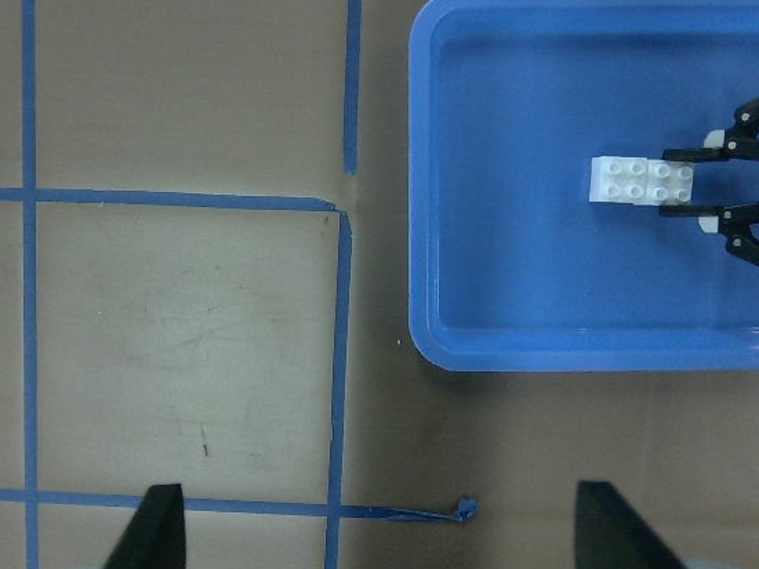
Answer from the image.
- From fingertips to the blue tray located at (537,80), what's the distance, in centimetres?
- About 38.3 centimetres from the blue tray located at (537,80).
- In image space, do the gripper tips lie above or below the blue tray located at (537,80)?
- The gripper tips appear below the blue tray located at (537,80) in the picture.
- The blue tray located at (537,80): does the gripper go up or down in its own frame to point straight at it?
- In gripper coordinates, the vertical direction toward the blue tray located at (537,80) is up.
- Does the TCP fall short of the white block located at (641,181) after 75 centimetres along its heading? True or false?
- False
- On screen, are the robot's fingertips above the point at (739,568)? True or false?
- True.
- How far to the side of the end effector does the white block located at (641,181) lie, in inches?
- About 8.0 inches right.
